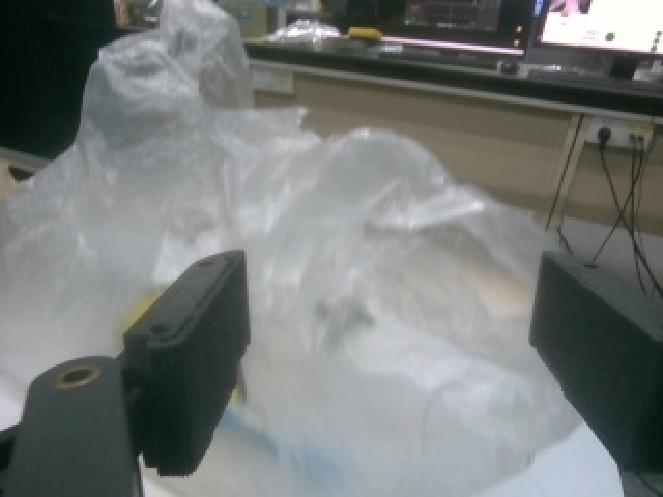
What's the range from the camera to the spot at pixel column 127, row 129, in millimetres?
305 mm

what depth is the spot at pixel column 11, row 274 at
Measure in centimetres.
32.8 cm

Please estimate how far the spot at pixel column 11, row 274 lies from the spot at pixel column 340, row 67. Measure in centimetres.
134.7 cm

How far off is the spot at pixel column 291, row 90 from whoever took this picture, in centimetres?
167.6 cm

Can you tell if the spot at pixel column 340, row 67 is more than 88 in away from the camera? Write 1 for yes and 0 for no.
0

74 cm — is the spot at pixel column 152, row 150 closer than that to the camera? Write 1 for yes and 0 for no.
1

